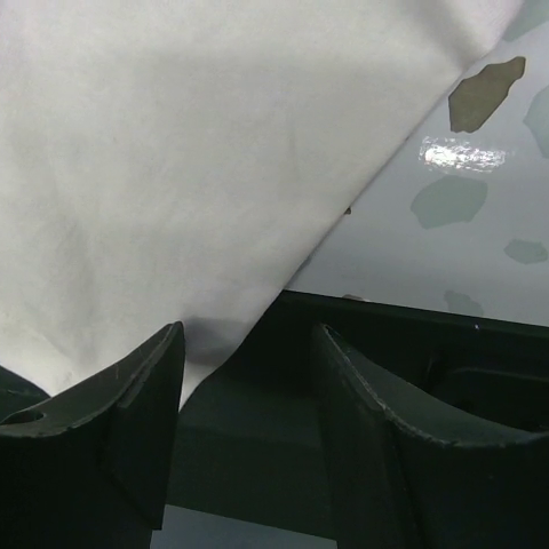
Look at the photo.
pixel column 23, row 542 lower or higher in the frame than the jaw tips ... lower
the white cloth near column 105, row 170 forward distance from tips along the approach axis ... 0.03 meters
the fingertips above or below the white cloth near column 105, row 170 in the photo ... below
